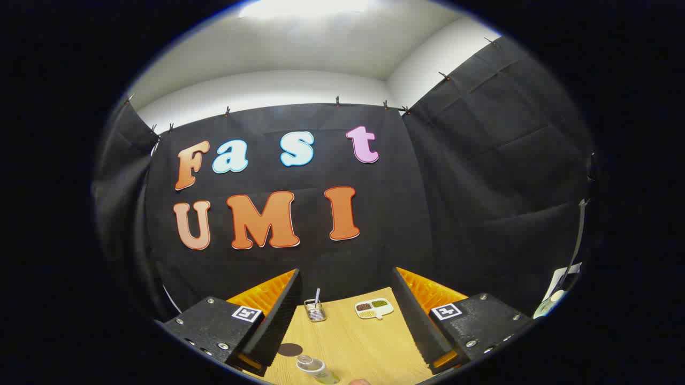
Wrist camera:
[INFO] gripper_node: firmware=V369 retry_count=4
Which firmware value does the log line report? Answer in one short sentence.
The log line reports firmware V369.
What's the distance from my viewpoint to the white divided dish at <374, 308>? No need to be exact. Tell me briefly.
Estimated at 614 millimeters.
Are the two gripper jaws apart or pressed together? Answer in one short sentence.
The two gripper jaws are apart.
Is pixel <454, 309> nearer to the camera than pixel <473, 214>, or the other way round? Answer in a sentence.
It's pixel <454, 309>.
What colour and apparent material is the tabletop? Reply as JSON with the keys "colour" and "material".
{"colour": "light brown", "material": "wood"}
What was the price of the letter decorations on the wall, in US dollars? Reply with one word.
Unknown
